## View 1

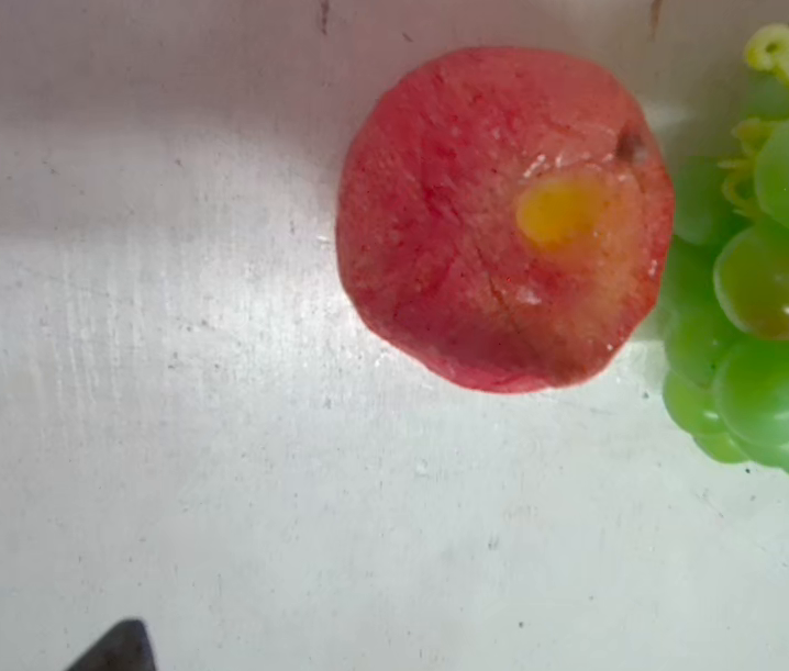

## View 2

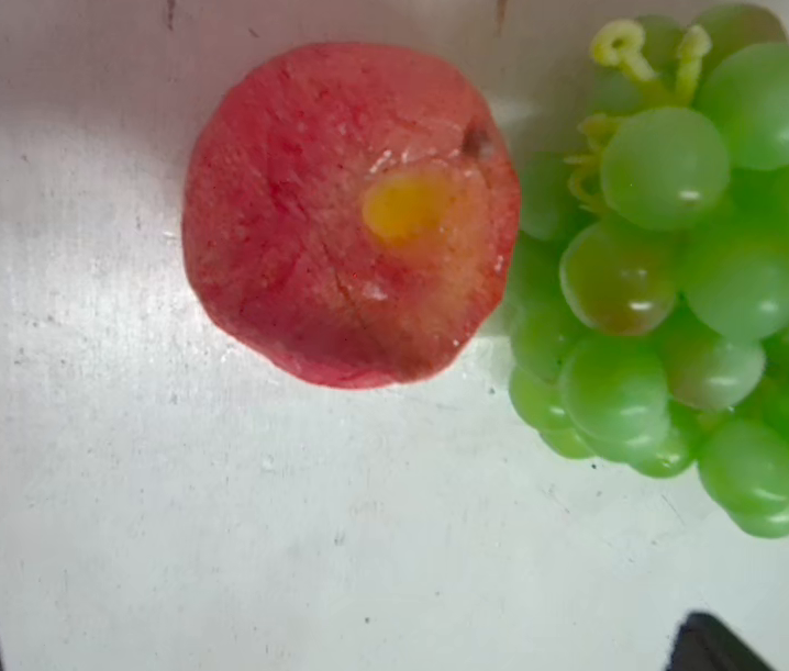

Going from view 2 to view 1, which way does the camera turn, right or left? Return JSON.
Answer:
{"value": "left"}
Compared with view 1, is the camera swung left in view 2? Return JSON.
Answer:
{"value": "no"}
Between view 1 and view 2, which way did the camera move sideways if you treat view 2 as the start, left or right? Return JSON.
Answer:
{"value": "left"}
